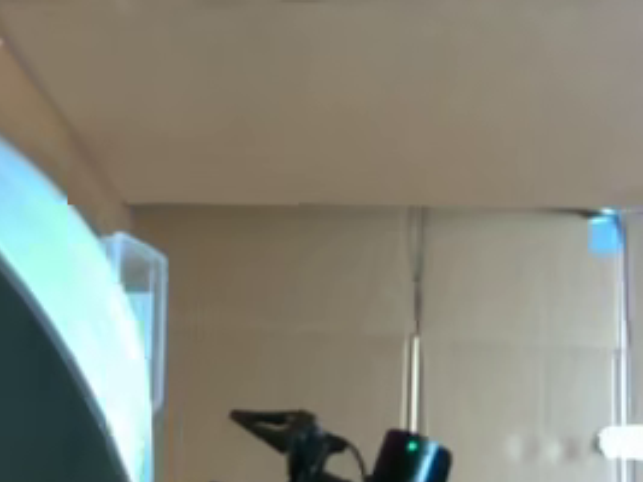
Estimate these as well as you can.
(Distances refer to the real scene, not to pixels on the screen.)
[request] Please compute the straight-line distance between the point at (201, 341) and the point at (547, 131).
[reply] about 24.1 inches
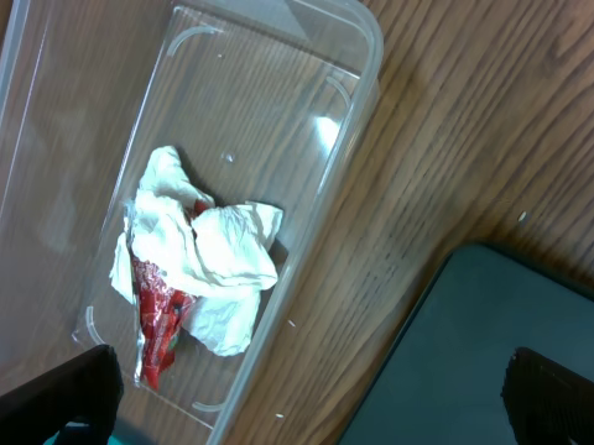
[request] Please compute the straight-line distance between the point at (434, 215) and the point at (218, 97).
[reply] about 6.7 inches
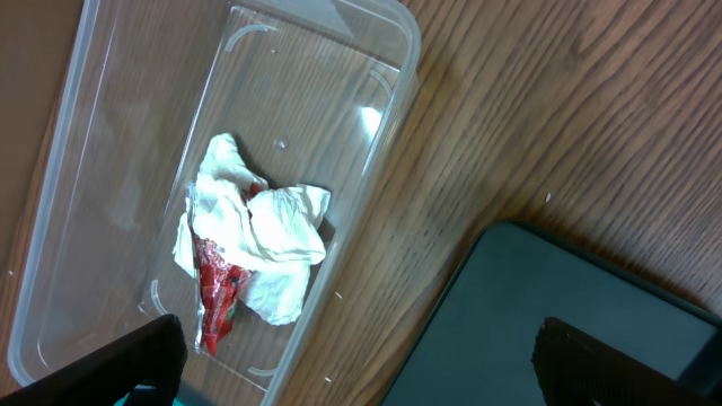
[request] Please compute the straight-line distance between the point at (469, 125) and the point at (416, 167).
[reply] about 1.8 inches
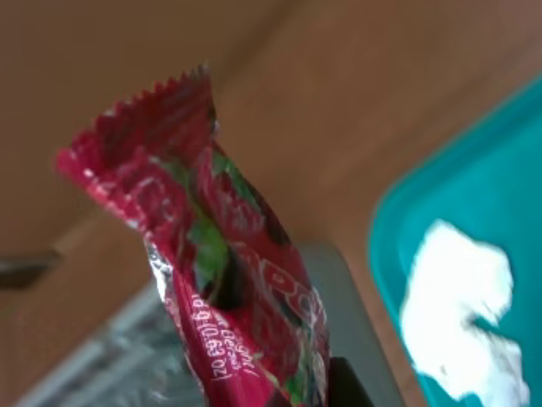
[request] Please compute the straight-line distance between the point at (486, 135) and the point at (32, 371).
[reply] about 27.7 inches
